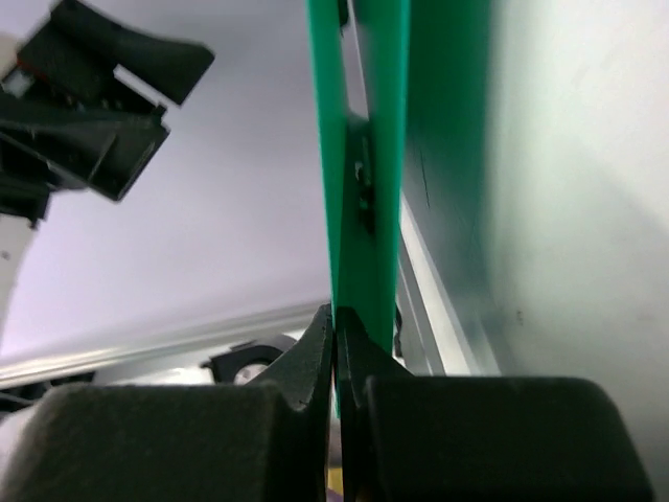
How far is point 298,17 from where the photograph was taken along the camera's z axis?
399 mm

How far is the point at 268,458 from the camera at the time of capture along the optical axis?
32 millimetres

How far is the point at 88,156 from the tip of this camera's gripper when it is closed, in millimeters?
230

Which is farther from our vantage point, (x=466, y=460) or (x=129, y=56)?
(x=129, y=56)

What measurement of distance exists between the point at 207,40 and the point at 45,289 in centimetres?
47.3

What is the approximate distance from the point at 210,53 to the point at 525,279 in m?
0.272

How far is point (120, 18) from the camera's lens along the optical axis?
38.4 cm

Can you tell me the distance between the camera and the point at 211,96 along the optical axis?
0.445 m

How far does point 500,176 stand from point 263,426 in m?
0.079

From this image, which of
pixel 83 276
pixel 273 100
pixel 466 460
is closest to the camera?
pixel 466 460

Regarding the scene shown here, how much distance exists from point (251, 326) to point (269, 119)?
1.263 ft

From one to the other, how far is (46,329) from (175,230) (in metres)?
0.337

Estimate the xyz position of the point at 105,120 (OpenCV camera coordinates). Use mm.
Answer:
(-146, -83, 253)

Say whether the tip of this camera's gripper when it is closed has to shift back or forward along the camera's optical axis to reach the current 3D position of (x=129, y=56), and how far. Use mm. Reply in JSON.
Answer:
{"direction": "forward", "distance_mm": 150}

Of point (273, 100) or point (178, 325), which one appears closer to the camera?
point (273, 100)

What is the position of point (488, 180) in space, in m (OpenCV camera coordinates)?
(0.037, -0.018, 0.101)

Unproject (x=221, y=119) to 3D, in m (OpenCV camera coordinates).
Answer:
(-0.135, -0.153, 0.466)

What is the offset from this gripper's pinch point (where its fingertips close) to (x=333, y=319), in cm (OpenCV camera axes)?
(0.0, -0.3, -1.9)

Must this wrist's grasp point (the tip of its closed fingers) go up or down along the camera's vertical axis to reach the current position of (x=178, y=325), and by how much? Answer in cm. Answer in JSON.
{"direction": "down", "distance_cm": 10.3}

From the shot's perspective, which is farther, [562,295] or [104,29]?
[104,29]

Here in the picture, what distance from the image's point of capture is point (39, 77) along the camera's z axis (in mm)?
285

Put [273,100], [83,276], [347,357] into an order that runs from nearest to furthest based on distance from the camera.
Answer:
[347,357] < [273,100] < [83,276]

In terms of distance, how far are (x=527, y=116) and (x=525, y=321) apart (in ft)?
0.156

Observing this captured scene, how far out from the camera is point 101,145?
26.8 cm

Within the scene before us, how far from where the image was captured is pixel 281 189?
1.793 ft

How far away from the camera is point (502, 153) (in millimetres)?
88

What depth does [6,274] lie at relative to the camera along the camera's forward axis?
36.7cm
